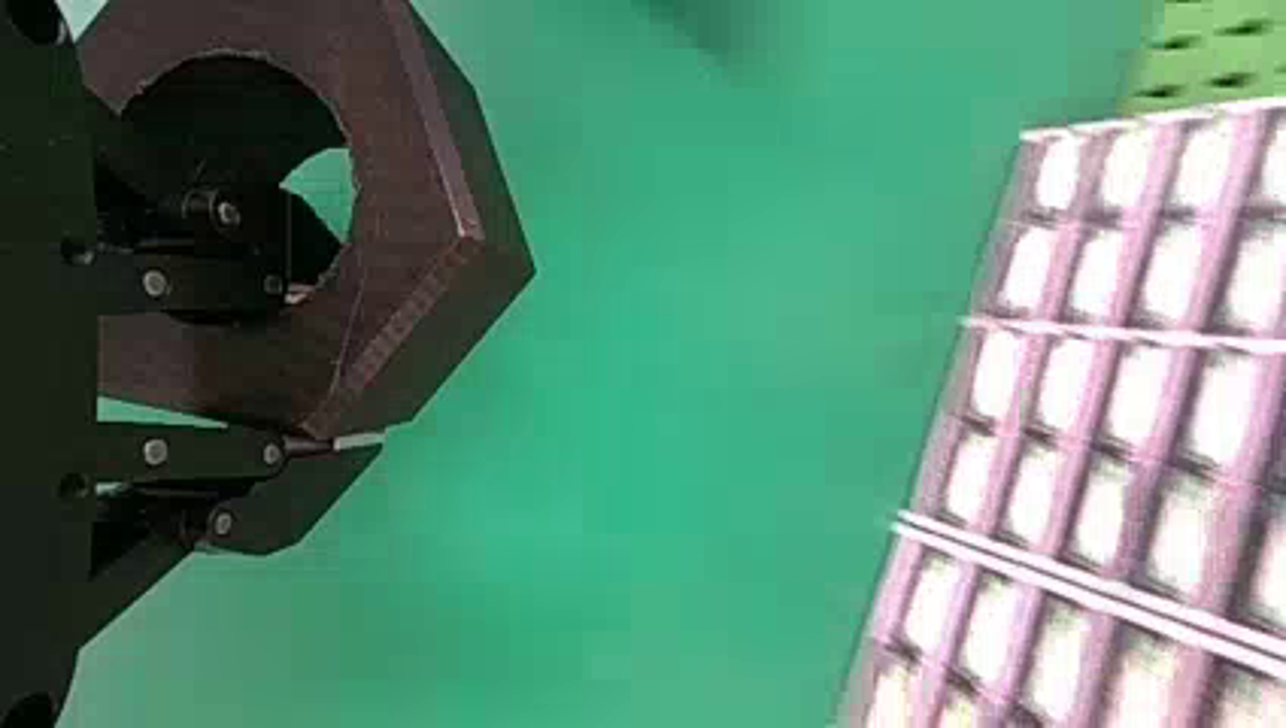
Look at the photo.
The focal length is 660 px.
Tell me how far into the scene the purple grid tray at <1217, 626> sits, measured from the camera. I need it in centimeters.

34.8 cm

